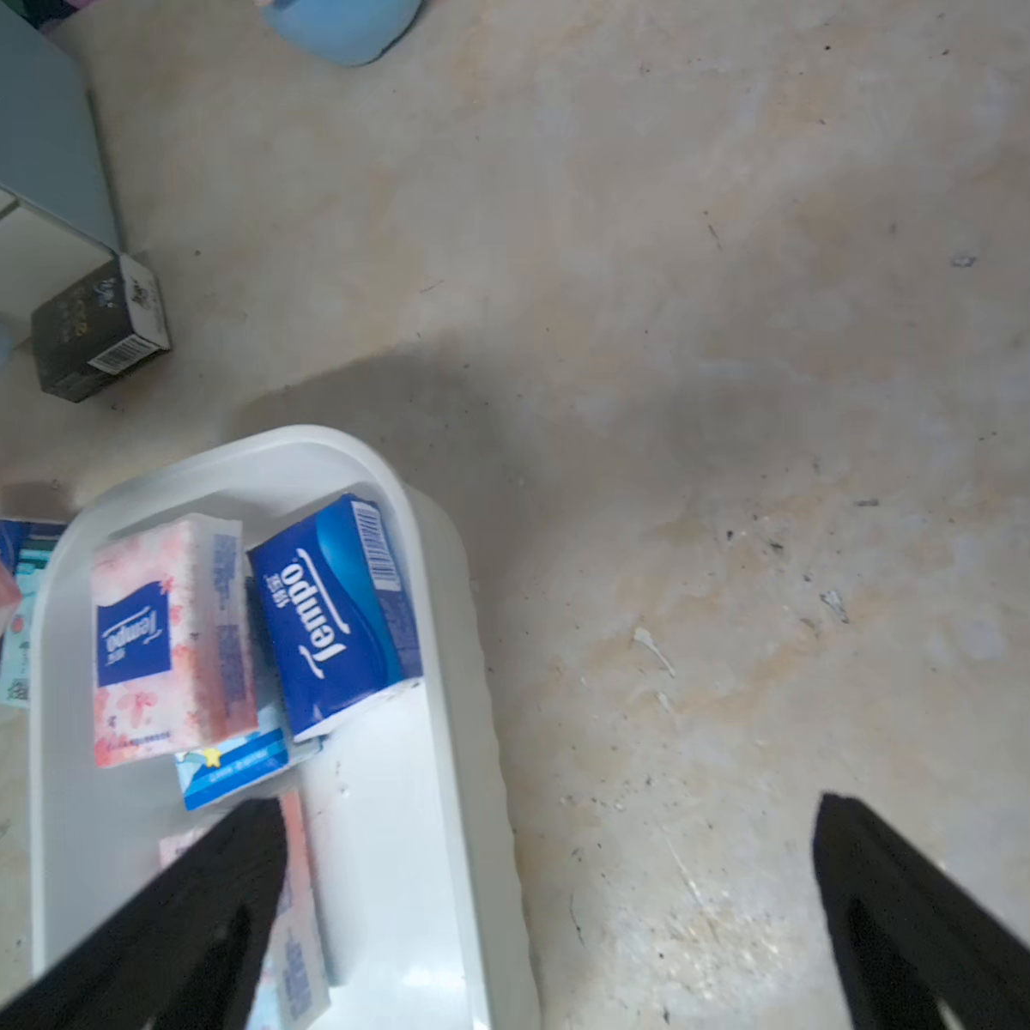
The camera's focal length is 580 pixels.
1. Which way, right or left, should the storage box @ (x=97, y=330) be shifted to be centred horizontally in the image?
right
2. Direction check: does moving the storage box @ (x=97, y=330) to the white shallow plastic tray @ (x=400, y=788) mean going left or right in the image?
right
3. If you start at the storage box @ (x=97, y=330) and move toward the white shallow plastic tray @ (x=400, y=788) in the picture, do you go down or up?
down
